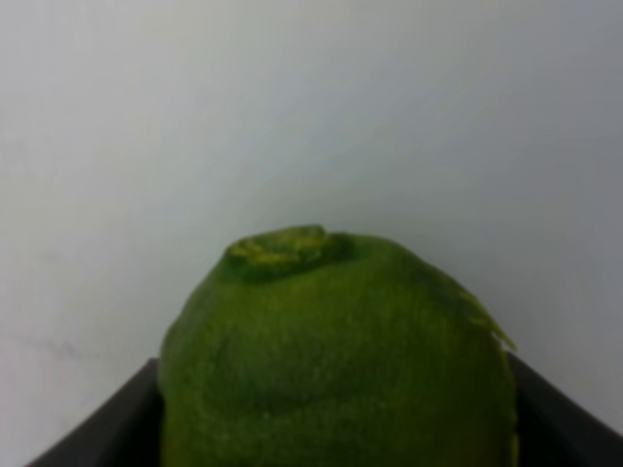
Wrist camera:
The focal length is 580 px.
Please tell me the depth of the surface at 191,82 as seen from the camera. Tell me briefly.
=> About 13.3 centimetres.
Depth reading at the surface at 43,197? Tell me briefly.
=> About 13.4 centimetres from the camera.
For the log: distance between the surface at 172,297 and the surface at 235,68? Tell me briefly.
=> roughly 5.7 centimetres
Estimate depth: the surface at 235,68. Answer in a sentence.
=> It's 13.4 centimetres away.
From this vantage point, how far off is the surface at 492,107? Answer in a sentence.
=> It's roughly 14.4 centimetres from the lens.
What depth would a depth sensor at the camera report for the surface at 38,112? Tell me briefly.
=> Around 13.0 centimetres.
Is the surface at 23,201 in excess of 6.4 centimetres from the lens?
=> yes
